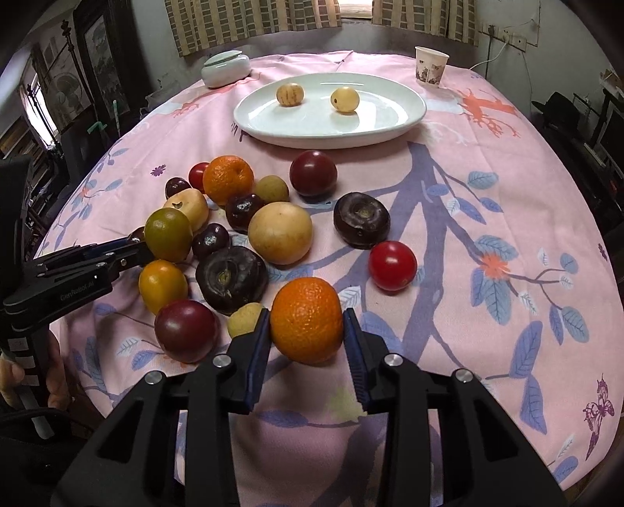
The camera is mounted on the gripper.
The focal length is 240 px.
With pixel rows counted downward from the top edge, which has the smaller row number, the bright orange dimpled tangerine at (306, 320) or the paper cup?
the paper cup
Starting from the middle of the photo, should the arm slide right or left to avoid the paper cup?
left
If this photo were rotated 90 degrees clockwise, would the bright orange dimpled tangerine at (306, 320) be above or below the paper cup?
above
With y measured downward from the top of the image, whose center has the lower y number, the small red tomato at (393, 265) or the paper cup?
the paper cup
